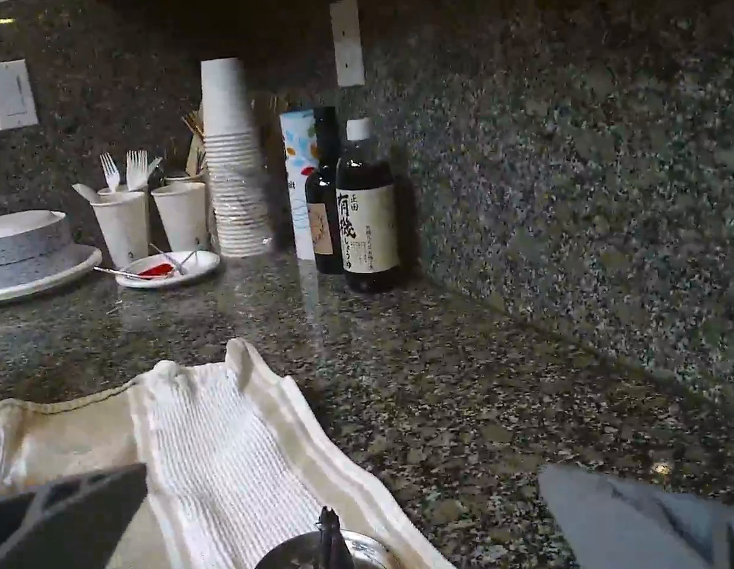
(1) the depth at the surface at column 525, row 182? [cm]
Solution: 55.8
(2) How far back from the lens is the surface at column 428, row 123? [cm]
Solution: 66.8
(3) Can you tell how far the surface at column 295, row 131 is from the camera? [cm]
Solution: 82.1
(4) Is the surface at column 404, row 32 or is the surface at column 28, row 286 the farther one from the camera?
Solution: surface at column 28, row 286
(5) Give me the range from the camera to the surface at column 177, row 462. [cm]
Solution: 41.3
